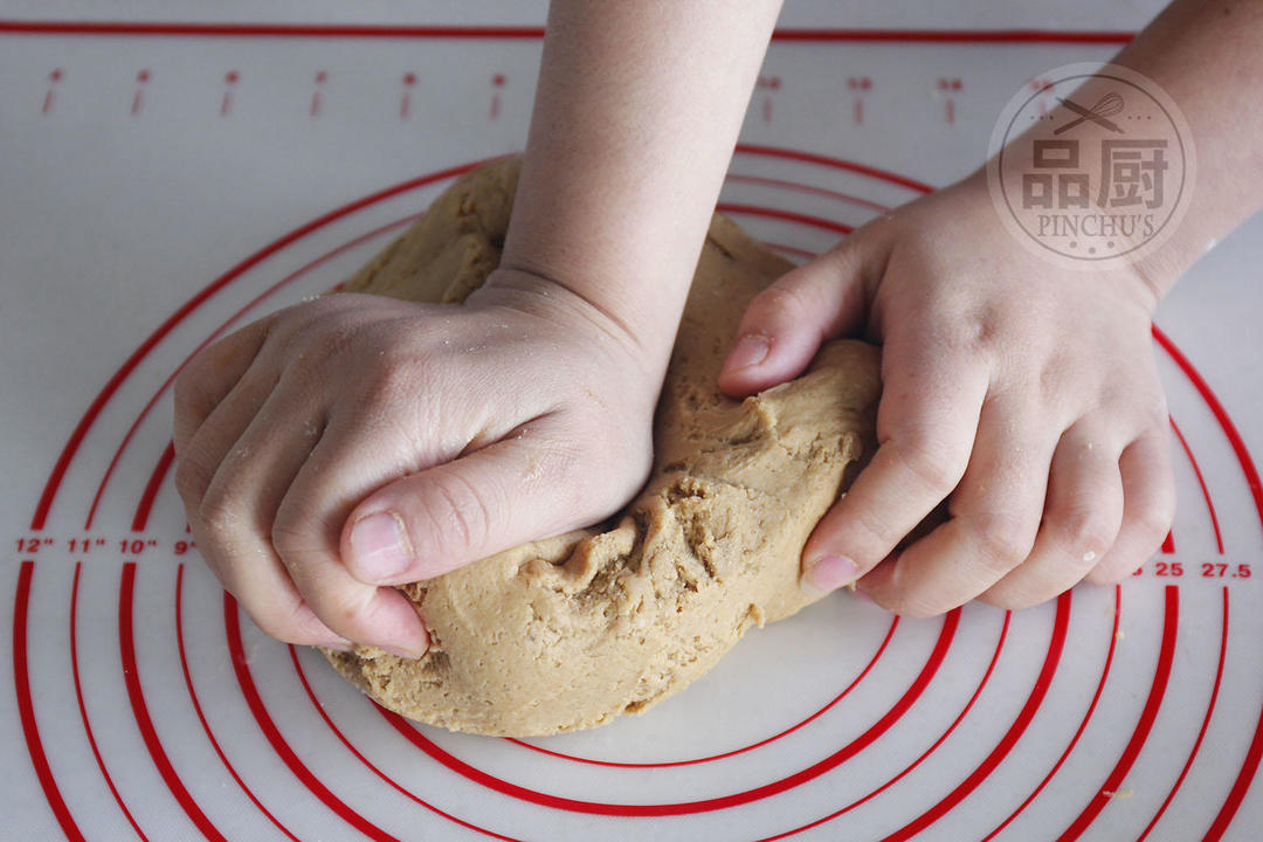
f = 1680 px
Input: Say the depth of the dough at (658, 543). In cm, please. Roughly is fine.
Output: approximately 39 centimetres
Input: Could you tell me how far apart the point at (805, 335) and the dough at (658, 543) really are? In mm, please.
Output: approximately 75 millimetres
